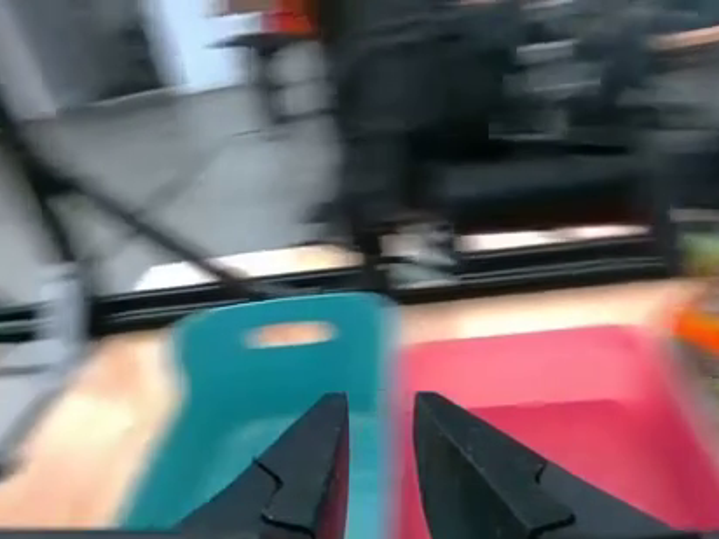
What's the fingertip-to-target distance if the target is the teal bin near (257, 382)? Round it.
The gap is 40 centimeters.
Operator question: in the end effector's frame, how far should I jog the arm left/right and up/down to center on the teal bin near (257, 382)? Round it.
It's 7 centimeters to the left and 17 centimeters down.
